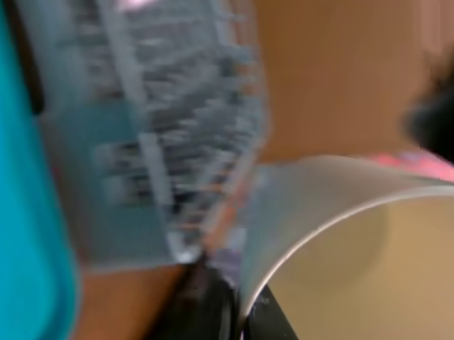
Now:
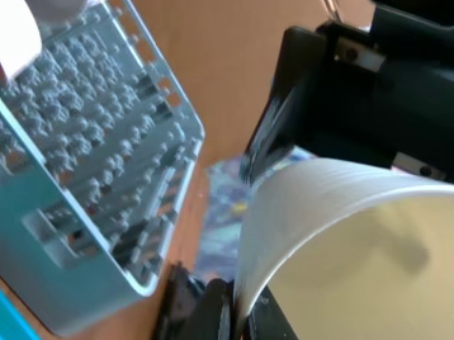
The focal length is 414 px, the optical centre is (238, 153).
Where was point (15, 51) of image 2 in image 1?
out of view
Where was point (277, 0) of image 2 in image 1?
[381, 24]
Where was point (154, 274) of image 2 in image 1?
[192, 244]
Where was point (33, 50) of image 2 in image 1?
out of view
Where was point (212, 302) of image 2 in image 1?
on the gripper
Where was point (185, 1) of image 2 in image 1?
out of view
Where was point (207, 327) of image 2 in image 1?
on the gripper
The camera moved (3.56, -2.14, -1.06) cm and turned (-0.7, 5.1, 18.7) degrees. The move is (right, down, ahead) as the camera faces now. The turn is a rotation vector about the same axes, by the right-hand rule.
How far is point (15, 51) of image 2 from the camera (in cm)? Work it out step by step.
Match in image 1: out of view, so can't triangulate
Depth by eye ≈ 36.9 cm
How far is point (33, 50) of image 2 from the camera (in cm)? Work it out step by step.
Match in image 1: out of view, so can't triangulate
Depth by eye ≈ 39.3 cm
